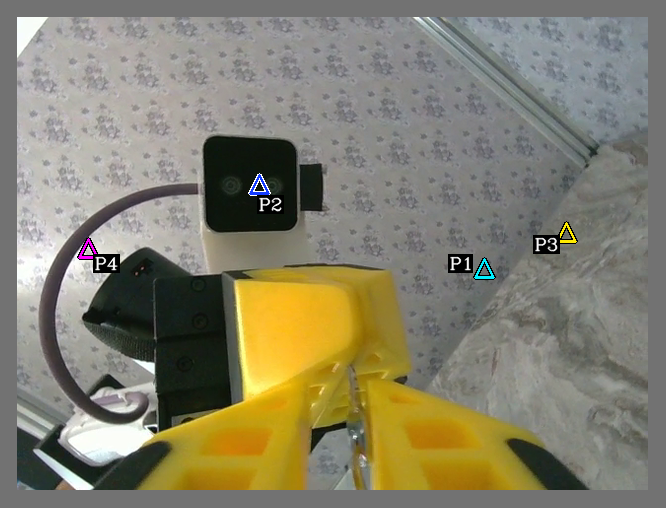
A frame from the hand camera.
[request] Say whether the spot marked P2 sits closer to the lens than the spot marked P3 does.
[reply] yes
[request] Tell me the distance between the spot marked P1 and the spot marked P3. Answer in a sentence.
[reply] Taking depth into account, the spot marked P1 and the spot marked P3 are 16 centimeters apart.
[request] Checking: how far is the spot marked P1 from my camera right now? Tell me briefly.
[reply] The depth of the spot marked P1 is 75 centimeters.
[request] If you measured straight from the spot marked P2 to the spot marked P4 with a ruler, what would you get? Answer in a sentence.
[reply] The distance from the spot marked P2 to the spot marked P4 is 64 centimeters.
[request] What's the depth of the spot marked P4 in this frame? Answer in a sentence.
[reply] The z-distance from the camera to the spot marked P4 is 66 centimeters.
